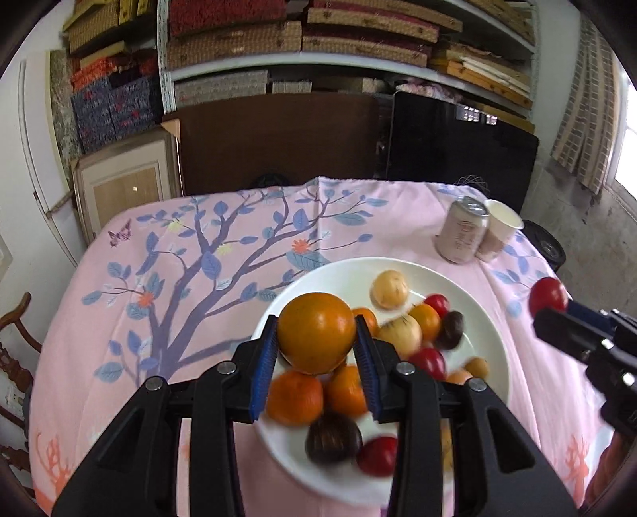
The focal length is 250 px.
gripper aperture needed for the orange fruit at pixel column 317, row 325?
~3.5 cm
